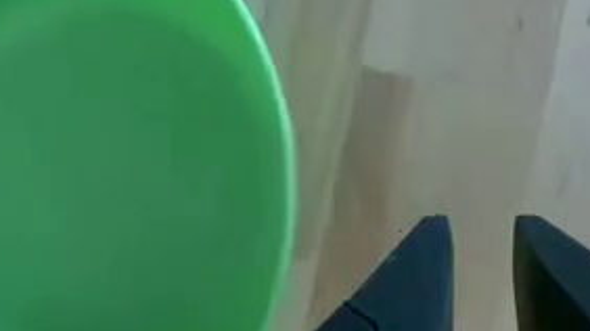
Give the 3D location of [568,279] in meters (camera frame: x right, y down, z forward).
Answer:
(0.032, 0.014, 0.077)

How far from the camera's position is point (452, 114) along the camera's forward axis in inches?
5.98

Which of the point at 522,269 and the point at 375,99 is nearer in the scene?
the point at 522,269

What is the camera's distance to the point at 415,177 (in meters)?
0.154

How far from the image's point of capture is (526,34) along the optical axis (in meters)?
0.147

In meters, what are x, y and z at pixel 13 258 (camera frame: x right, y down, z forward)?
(-0.062, 0.021, 0.171)

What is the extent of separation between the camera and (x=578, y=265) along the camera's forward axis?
8.1 centimetres

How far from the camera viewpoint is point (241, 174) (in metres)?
0.160

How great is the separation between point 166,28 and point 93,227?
49mm

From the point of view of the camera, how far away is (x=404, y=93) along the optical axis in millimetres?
155

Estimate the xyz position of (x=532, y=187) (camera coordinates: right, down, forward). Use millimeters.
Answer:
(54, 5, 147)

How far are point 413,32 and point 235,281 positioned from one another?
0.229ft

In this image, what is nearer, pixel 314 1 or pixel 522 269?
pixel 522 269

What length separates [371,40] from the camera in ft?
0.514

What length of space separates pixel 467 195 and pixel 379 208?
20 millimetres

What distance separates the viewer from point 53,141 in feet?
0.547

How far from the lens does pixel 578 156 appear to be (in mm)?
144

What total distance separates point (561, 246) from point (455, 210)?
0.212ft

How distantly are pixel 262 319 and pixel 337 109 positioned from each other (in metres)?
0.050

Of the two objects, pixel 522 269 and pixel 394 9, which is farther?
pixel 394 9

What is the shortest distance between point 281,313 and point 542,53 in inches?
3.34
